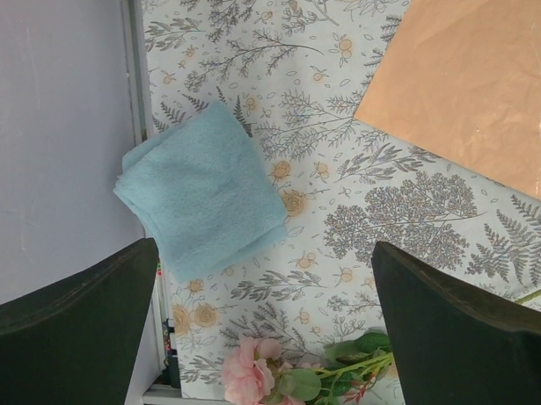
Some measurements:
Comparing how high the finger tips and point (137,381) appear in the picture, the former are higher.
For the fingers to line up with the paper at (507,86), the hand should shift 0.226 meters to the right.
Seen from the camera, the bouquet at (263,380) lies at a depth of 0.384 meters.
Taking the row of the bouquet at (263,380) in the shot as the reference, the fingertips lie above it.
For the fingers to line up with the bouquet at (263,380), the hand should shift 0.006 meters to the left.
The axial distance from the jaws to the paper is 0.230 meters.
